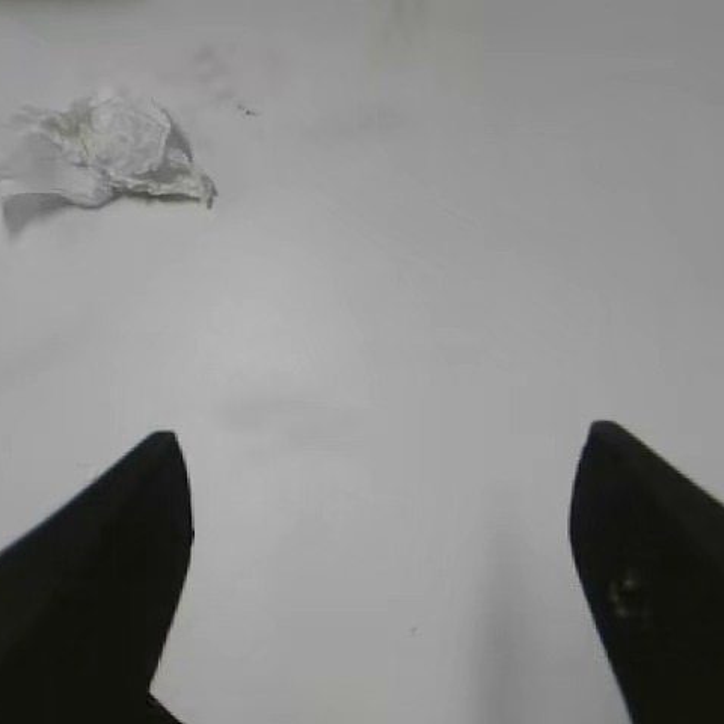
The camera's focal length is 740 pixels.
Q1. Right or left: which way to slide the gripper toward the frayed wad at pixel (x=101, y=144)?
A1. I'm going with left.

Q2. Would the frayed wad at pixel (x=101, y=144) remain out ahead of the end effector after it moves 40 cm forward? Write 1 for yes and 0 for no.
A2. 0

